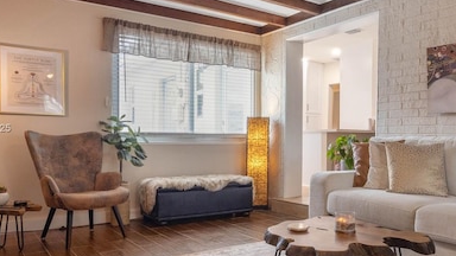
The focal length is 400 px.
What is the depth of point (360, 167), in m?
3.65
